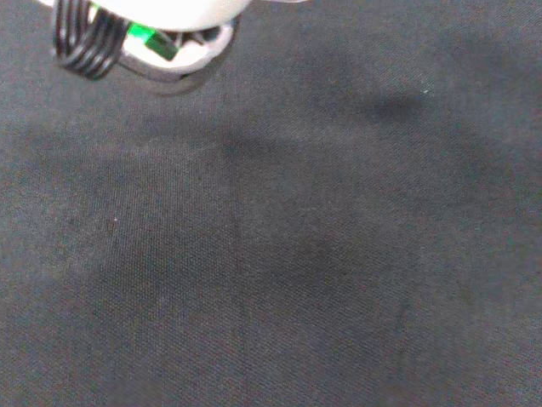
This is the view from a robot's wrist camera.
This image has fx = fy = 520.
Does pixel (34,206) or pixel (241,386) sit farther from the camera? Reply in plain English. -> Pixel (34,206) is further away.
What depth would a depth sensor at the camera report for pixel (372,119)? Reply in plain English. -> Maybe 179 mm.
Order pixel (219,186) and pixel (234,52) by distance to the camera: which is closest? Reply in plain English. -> Pixel (219,186) is closest.
